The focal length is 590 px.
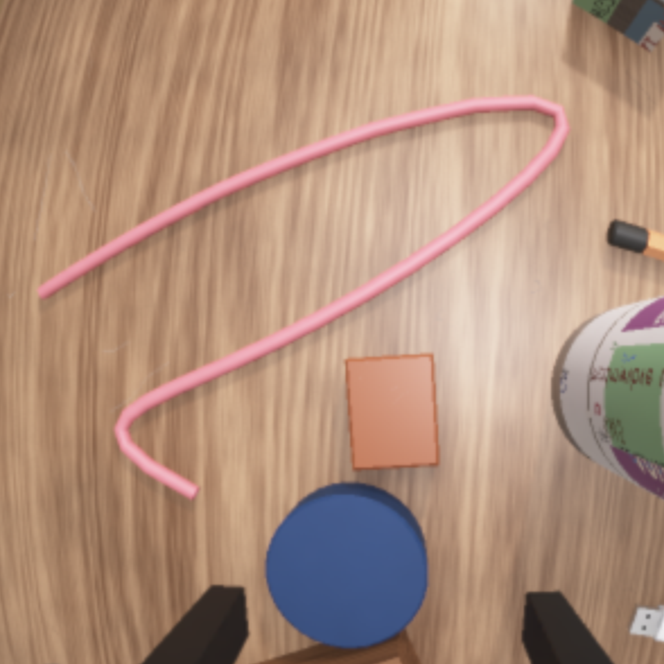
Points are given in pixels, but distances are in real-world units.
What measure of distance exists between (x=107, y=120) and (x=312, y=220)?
10.8 centimetres

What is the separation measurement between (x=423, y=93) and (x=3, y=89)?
0.668 feet

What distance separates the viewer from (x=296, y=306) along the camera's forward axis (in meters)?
0.228

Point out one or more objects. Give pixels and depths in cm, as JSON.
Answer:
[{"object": "cylinder", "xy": [348, 565], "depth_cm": 19.5}, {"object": "block", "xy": [391, 412], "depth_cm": 20.1}]

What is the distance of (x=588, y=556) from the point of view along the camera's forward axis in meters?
0.207

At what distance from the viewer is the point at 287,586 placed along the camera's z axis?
0.648 ft

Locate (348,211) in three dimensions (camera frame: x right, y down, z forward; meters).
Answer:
(0.006, -0.047, 0.227)

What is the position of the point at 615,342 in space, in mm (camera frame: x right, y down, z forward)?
(78, 1, 152)

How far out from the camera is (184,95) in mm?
240

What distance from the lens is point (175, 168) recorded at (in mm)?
238

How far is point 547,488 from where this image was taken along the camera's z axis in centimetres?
21.1

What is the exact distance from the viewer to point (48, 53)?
9.93 inches

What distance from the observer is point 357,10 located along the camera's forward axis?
0.233 m
